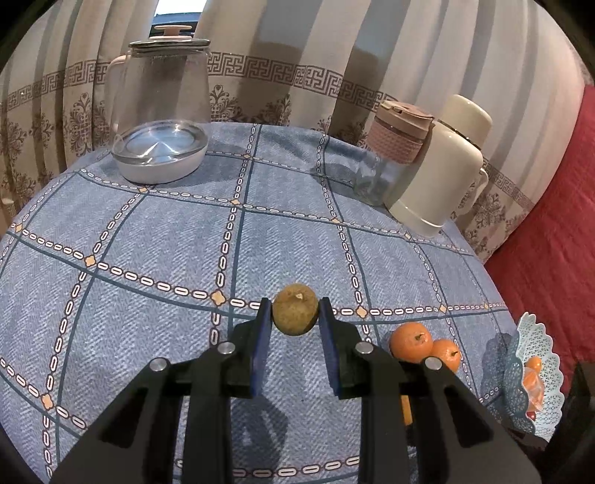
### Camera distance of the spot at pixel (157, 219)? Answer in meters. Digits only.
0.207

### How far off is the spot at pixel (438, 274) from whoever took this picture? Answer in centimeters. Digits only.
27.3

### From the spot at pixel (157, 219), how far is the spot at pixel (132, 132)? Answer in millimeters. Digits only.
187

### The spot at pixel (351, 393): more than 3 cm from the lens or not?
yep

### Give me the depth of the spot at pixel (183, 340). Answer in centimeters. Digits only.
13.8

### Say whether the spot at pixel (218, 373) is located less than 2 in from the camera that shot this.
nope

